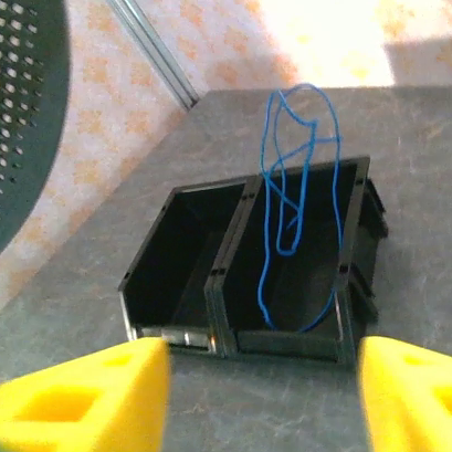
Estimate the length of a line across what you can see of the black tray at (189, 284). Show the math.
Real size ≈ 17.5 cm
Edge pixels: (247, 357), (259, 176)
Apparent size = √((259 - 247)² + (357 - 176)²) = 181 px
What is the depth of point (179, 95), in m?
0.903
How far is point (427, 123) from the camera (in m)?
0.507
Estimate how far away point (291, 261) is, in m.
0.453
